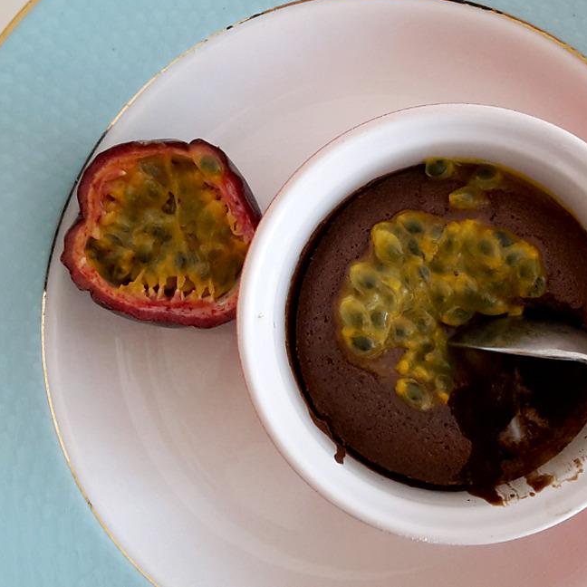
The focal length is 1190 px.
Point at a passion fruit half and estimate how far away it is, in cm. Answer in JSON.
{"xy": [161, 232], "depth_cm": 28.1}
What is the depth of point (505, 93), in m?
0.288
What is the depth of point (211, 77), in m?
0.281
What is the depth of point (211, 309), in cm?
27.5
